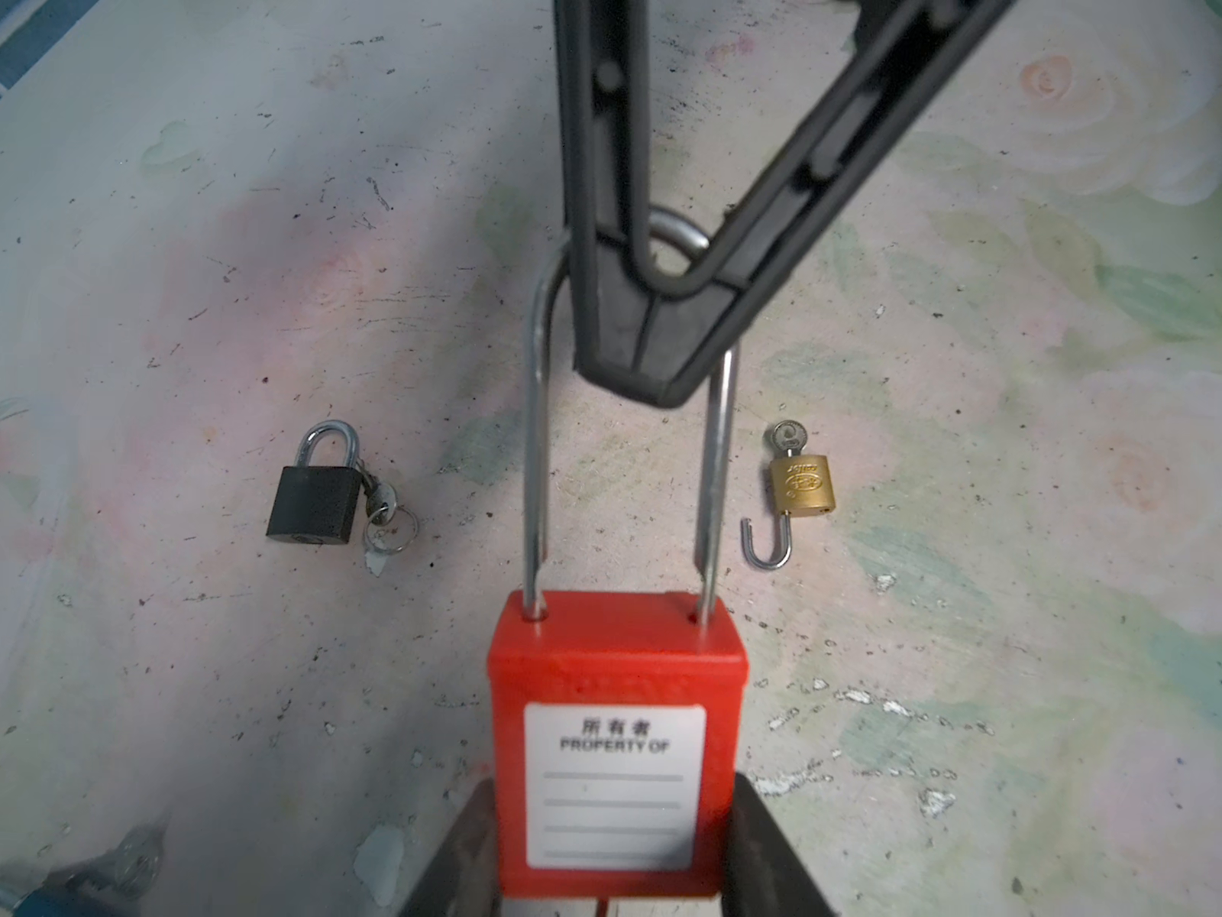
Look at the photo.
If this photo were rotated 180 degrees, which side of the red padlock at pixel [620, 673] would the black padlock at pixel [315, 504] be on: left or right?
Right.
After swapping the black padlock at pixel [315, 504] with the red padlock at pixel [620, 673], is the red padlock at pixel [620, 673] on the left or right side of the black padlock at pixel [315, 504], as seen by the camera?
Left.
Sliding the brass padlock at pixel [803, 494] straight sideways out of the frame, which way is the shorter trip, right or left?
Right.
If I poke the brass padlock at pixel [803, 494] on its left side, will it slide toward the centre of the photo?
No.
